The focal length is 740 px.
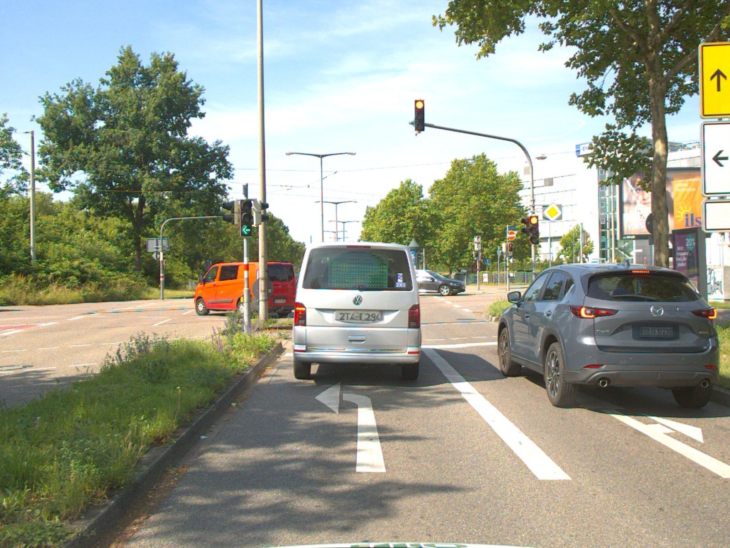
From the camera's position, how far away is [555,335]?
912 centimetres

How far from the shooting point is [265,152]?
20.1m

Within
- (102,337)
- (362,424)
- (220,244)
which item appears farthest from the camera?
(220,244)

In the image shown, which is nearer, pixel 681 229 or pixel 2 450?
pixel 2 450

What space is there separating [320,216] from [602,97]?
4107 cm

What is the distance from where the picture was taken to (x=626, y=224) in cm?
3070

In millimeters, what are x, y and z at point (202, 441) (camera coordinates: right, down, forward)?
(-1482, 1458, 6760)

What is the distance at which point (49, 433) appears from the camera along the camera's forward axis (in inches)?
236

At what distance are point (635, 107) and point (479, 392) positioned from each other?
41.2 feet

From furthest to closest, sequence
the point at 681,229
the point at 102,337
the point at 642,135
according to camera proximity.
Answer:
the point at 102,337
the point at 681,229
the point at 642,135

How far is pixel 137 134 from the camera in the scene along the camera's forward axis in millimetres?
65064

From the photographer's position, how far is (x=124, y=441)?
16.9ft

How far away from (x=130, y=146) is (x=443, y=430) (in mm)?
60339

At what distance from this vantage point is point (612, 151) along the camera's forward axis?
15893mm

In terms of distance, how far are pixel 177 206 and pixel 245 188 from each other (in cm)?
4860

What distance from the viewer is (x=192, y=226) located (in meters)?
65.2

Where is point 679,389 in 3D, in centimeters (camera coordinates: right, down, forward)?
(390, 137, 911)

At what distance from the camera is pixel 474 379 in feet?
35.1

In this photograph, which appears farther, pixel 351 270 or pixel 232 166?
pixel 232 166

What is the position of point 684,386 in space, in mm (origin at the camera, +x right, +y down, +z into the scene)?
(3753, 1262, 8641)

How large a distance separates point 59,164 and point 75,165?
1.89 meters

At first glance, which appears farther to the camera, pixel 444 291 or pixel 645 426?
pixel 444 291

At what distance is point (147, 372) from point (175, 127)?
216ft
